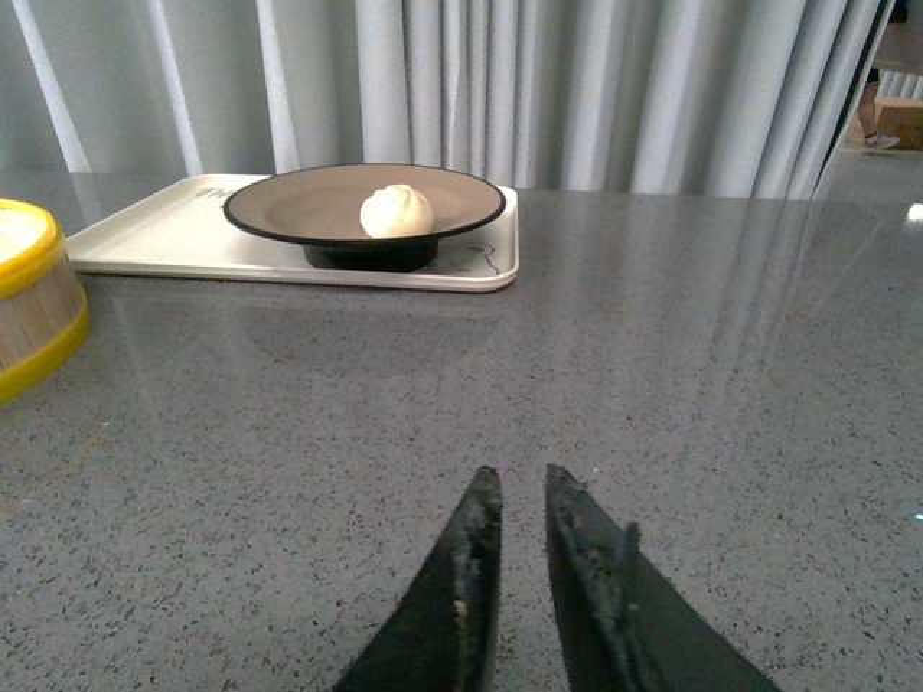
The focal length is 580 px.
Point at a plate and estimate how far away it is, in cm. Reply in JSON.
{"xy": [306, 208], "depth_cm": 50.6}
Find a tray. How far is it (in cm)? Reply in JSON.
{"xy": [175, 234], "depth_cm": 54.5}
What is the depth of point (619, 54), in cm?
62.8
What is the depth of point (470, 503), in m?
0.086
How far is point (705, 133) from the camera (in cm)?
69.1
